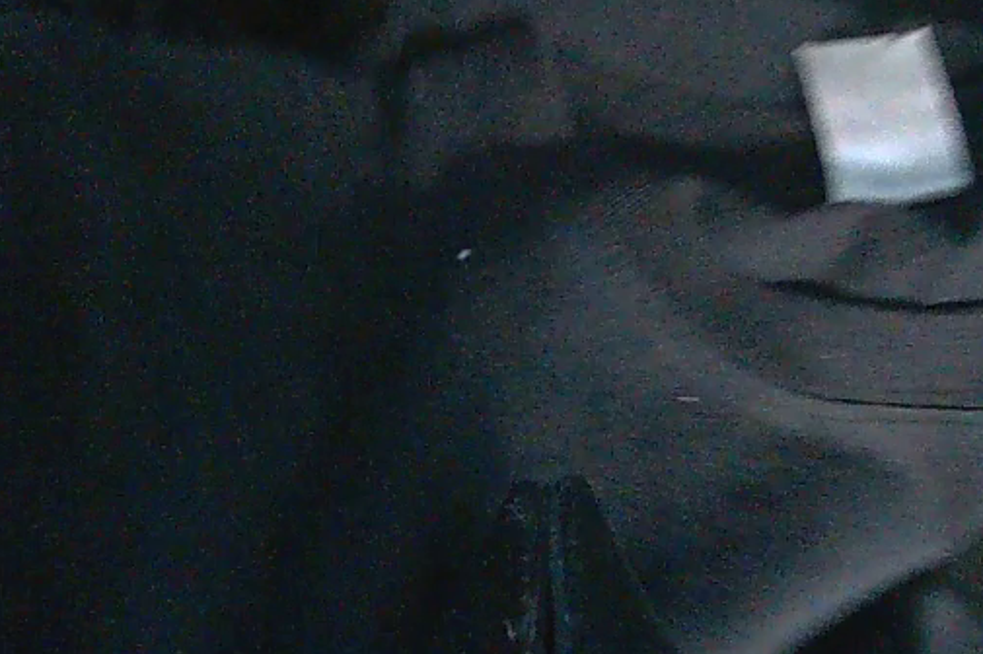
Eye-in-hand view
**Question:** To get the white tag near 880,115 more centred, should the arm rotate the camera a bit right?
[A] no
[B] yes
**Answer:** [B]

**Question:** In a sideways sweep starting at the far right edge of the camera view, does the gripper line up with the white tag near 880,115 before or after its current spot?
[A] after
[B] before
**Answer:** [B]

